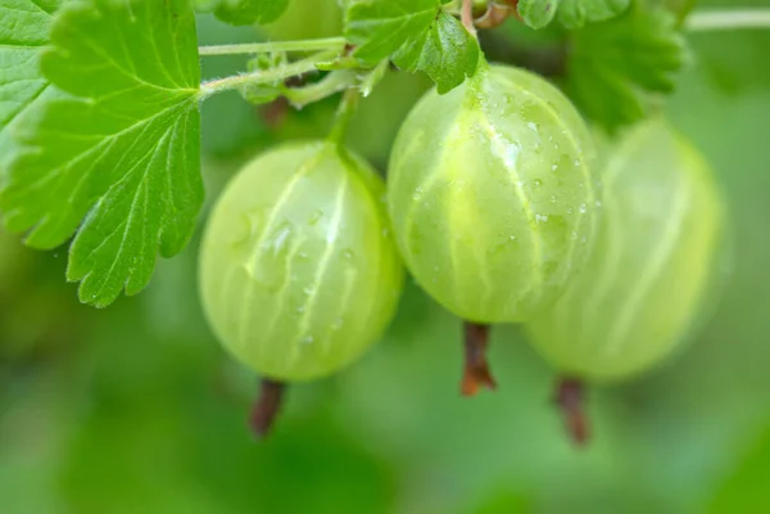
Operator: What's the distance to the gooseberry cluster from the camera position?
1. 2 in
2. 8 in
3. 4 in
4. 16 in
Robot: 3. 4 in
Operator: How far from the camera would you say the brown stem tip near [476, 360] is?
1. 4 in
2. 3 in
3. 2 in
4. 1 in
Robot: 1. 4 in
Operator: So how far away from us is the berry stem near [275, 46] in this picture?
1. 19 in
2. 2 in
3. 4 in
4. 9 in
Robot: 3. 4 in
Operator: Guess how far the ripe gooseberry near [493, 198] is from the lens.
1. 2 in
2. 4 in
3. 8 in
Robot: 2. 4 in
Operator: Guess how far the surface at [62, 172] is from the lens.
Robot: 4 in
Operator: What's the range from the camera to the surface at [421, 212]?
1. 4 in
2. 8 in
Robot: 1. 4 in
